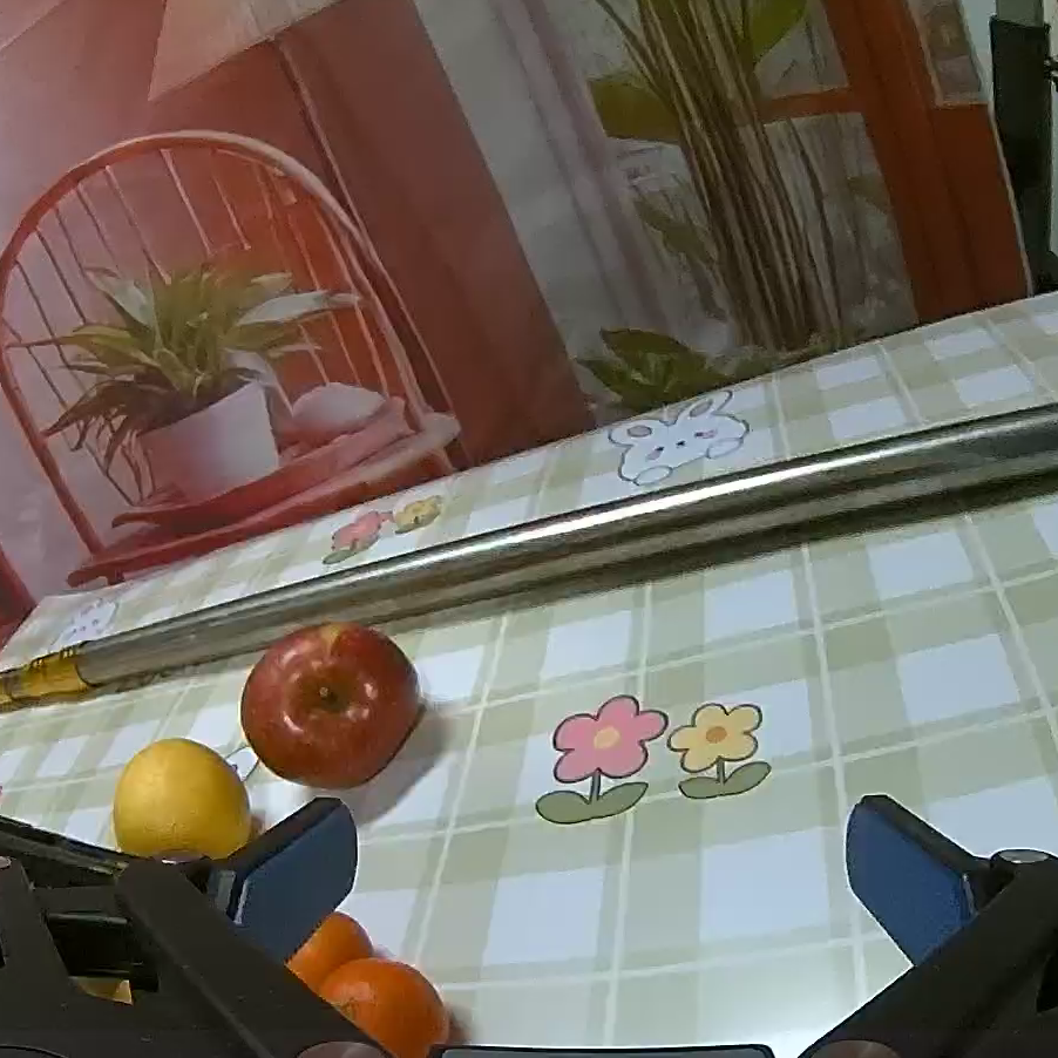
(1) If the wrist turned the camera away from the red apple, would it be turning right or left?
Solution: right
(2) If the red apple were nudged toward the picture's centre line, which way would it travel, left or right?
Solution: right
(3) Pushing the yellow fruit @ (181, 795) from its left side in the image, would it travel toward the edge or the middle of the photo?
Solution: the middle
